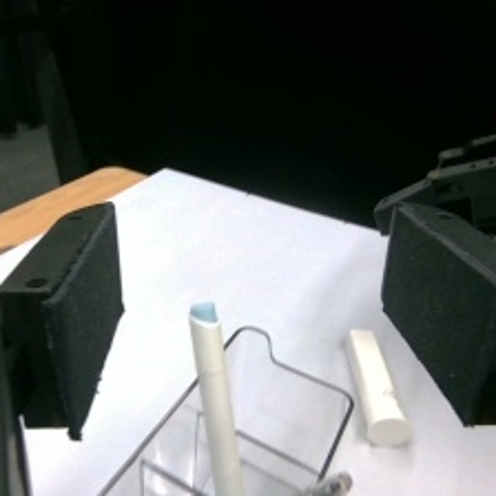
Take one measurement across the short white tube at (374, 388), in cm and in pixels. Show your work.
True size: about 2.3 cm
Edge pixels: (357, 392), (392, 384)
Size in the image = sqrt((392 - 357)^2 + (392 - 384)^2) = 36 px
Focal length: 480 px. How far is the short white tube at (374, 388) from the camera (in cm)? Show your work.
Distance from the camera = focal length * true size / size in the image = 480 * 2.3 / 36 = 30.7 cm
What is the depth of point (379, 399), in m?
0.30
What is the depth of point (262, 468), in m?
0.20
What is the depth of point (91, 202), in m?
0.59
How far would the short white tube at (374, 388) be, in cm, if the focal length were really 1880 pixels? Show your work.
Distance from the camera = focal length * true size / size in the image = 1880 * 2.3 / 36 = 120.1 cm
